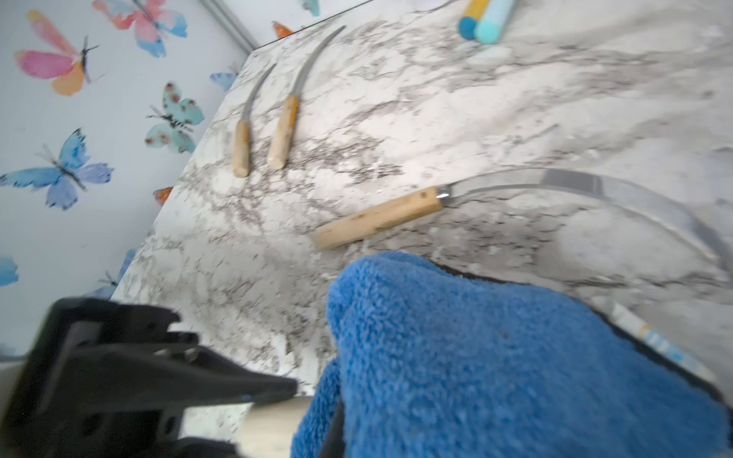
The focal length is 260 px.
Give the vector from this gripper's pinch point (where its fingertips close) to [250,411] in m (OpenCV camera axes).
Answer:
(-0.050, 0.021, 0.011)

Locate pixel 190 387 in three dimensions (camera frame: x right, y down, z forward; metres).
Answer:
(-0.070, 0.059, 0.101)

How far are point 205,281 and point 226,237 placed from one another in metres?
0.064

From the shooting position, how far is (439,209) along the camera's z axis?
0.221 meters

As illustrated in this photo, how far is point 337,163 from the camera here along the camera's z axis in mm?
320

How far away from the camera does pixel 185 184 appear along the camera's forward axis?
1.712ft

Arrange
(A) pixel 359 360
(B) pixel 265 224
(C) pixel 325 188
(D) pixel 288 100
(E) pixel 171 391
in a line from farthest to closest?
(D) pixel 288 100 → (B) pixel 265 224 → (C) pixel 325 188 → (E) pixel 171 391 → (A) pixel 359 360

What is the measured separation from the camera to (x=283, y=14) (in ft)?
1.894

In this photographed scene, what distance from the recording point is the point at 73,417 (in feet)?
0.298

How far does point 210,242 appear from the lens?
1.289 ft

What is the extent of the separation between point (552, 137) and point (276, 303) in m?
0.297

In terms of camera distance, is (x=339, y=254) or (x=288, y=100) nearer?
(x=339, y=254)

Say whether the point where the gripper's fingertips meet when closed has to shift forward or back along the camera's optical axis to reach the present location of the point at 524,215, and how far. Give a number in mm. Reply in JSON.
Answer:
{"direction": "forward", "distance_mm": 98}

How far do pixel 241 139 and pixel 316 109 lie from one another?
147mm

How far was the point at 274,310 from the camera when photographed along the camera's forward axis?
0.910 ft

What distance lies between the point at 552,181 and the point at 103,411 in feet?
0.892

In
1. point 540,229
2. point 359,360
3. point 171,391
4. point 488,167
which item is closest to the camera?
point 359,360

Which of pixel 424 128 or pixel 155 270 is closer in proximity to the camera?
pixel 424 128

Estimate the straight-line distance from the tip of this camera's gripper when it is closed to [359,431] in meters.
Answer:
0.039

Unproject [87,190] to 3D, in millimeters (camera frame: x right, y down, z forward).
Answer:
(-543, -66, 494)

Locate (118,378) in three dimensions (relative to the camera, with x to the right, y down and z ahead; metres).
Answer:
(-0.094, 0.053, 0.096)

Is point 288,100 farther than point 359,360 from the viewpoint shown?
Yes

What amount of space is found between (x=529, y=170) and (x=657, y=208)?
0.076 meters

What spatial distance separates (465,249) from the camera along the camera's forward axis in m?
0.205

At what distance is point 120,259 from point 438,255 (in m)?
0.675

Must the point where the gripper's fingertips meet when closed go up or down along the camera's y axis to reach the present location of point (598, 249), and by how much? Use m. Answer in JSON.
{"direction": "up", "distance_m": 0.038}

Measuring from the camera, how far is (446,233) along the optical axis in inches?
8.57
